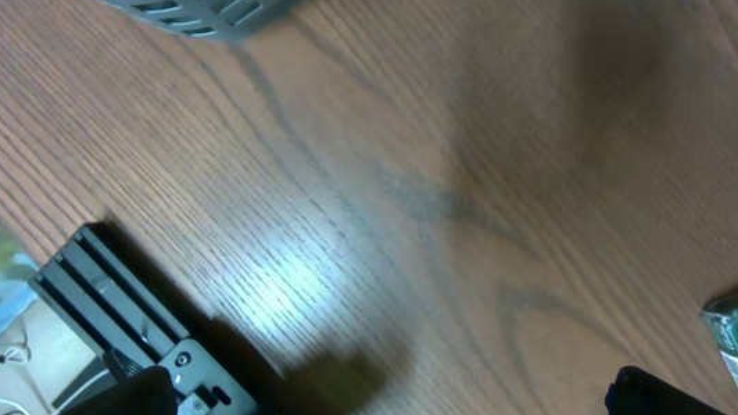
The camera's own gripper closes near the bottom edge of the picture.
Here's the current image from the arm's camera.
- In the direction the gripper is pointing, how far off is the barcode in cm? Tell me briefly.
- 15.9 centimetres along the approach axis.
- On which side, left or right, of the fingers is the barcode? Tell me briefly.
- Looks like right.
